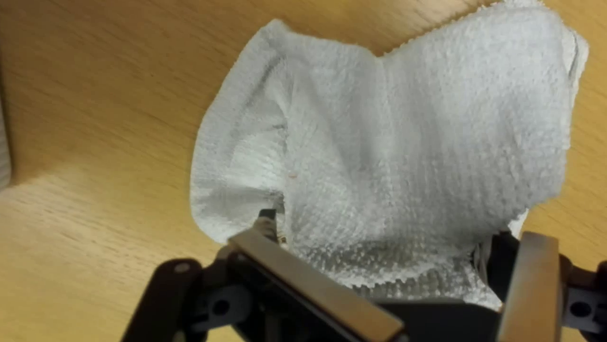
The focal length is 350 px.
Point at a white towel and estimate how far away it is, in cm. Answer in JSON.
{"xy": [401, 145], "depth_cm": 16.6}
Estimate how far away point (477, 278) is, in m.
0.148
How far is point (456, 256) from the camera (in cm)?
15.2
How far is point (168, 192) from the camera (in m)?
0.211
